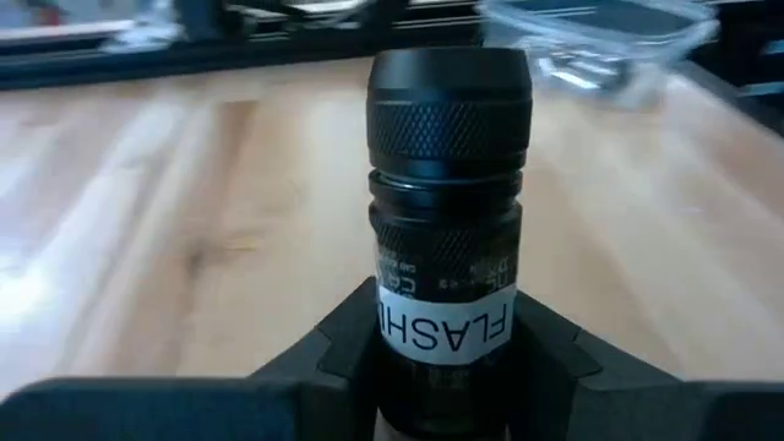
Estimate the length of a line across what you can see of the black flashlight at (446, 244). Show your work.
True span ≈ 2.5 cm
Opposite edges: (376, 244), (518, 244)
Span in pixels = 518 - 376 = 142 px
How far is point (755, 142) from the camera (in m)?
0.228
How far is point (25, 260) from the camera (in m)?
0.191
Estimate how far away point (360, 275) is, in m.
0.174
